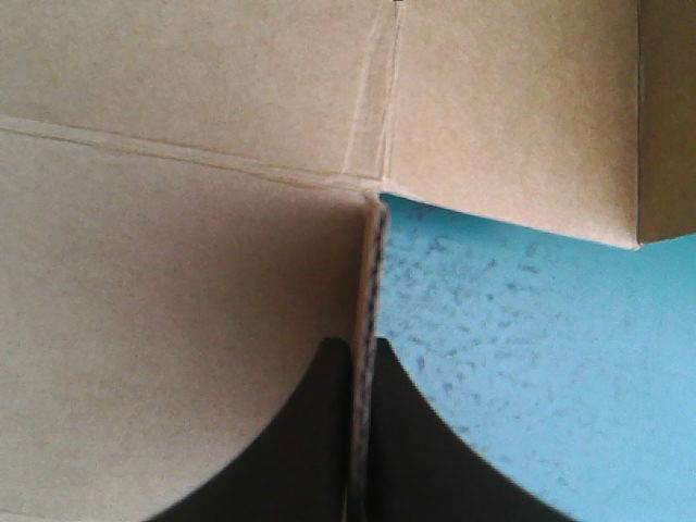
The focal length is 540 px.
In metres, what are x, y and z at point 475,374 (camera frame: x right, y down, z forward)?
(0.053, 0.058, 0.224)

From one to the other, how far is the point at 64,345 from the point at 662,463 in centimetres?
26.2

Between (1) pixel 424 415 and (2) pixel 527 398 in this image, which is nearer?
(1) pixel 424 415

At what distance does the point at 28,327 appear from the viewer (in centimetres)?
16.9

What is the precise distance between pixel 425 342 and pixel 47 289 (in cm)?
13.6

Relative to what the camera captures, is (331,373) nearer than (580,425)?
Yes

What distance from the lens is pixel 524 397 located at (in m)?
0.232

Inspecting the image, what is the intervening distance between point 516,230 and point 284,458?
0.587 ft

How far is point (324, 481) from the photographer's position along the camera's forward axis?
68 millimetres

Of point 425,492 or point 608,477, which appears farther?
point 608,477

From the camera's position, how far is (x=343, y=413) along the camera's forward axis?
0.090 m

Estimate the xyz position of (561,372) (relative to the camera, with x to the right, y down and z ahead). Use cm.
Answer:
(9.4, 6.0, 23.8)

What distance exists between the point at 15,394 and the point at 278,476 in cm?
13.7

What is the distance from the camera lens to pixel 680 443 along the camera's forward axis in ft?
0.849

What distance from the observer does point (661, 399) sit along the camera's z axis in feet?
0.838

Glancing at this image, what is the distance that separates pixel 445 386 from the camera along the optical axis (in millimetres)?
220

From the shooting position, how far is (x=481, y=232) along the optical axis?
224 mm
